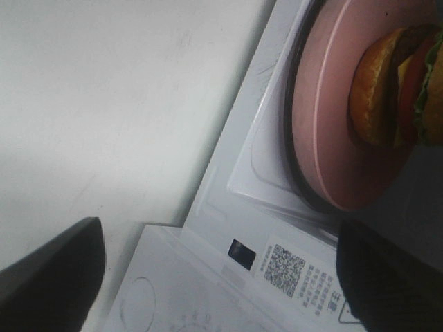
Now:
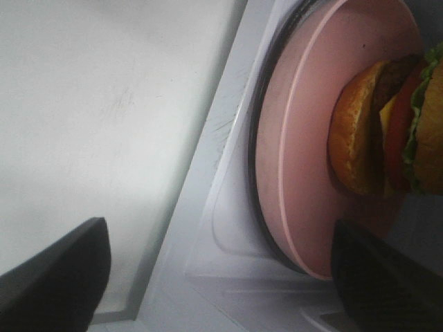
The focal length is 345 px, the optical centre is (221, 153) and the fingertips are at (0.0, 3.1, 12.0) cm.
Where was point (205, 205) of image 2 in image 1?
[248, 135]
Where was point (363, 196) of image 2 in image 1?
[375, 147]
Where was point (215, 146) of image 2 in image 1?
[258, 87]
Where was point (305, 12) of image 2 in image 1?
out of view
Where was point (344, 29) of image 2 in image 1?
out of view
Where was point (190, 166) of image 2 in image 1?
[233, 104]
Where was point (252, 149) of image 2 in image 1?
[289, 90]
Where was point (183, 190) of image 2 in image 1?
[226, 124]
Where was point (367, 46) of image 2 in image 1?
[389, 15]
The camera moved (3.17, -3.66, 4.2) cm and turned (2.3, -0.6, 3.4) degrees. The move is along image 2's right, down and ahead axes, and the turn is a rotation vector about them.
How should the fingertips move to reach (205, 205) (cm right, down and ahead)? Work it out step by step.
In image 1: (248, 135)
Lens distortion: small
Without the rotation = (248, 135) rotated by (-2.3, 0.6, -3.4) degrees = (251, 147)
Disparity in y = 147 - 205 = -58 px
Pixels from centre = 147 - 153 = -6 px
Depth = (focal length · move down - pixels from centre · move ahead) / disparity = (345 · (-3.66) - (-6) · 4.2) / (-58) = (-1262.7 - (-25.2)) / (-58) = -1237.5 / (-58) = 21.3 cm
Right of the camera = (x - centre x) · depth / focal length = (205 - 221) · 21.3 / 345 = -1.0 cm
Down from the camera = (y - centre y) · depth / focal length = (205 - 153) · 21.3 / 345 = 3.2 cm
From the fingertips = (right, down, depth) - fingertips = (-1.0, 3.2, 21.3) - (0.0, 3.1, 12.0) = (-1.0, 0.1, 9.3) cm
Would the fingertips close on that exact spot? no
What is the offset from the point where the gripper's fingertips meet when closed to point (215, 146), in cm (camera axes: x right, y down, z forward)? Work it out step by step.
In image 1: (258, 87)
Lens distortion: small
Without the rotation = (258, 87) rotated by (-2.3, 0.6, -3.4) degrees = (258, 99)
Disparity in y = 99 - 146 = -47 px
Pixels from centre = 99 - 153 = -54 px
Depth = (focal length · move down - pixels from centre · move ahead) / disparity = (345 · (-3.66) - (-54) · 4.2) / (-47) = (-1262.7 - (-226.8)) / (-47) = -1035.9 / (-47) = 22.0 cm
Right of the camera = (x - centre x) · depth / focal length = (215 - 221) · 22.0 / 345 = -0.4 cm
Down from the camera = (y - centre y) · depth / focal length = (146 - 153) · 22.0 / 345 = -0.4 cm
From the fingertips = (right, down, depth) - fingertips = (-0.4, -0.4, 22.0) - (0.0, 3.1, 12.0) = (-0.4, -3.5, 10.0) cm
Would the fingertips close on that exact spot? no
